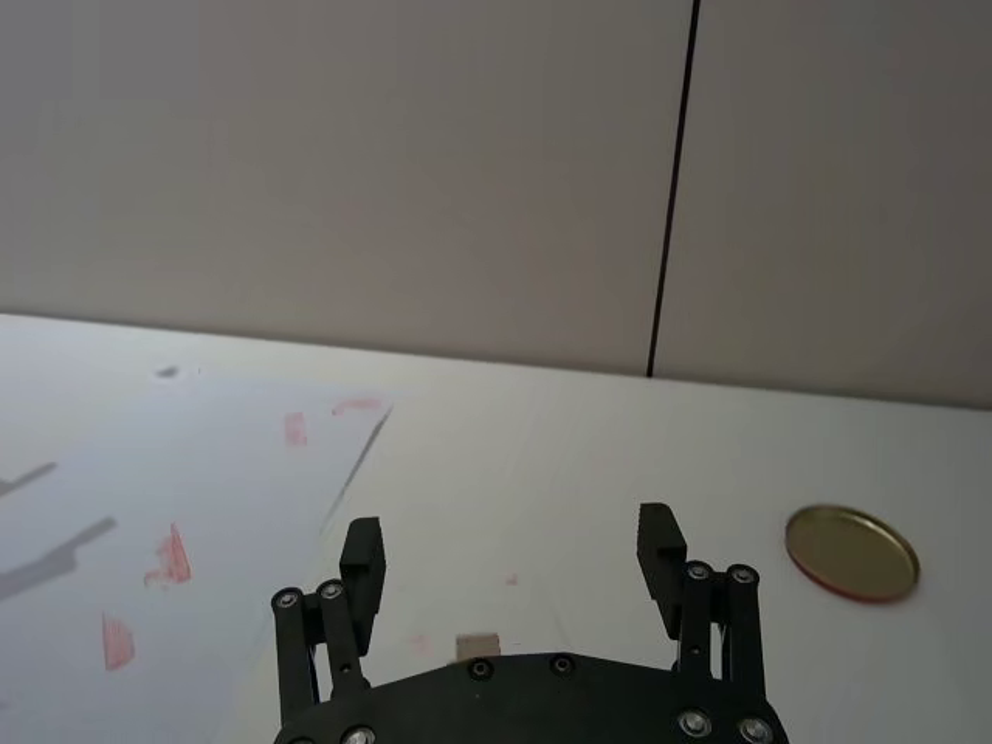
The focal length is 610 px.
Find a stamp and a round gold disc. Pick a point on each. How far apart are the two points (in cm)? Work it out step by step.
Stamp: at (476, 642), depth ≈ 29.5 cm
Round gold disc: at (850, 552), depth ≈ 33.5 cm
Gap in the image plane ≈ 20.8 cm
Depth gap = 33.5 - 29.5 = 4.0 cm
Straight-line distance = √(gap in the image plane² + depth gap²) = √(20.8² + 4.0²) = 21.2 cm
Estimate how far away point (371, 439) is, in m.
0.43
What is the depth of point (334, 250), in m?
0.50
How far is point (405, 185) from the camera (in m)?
0.45
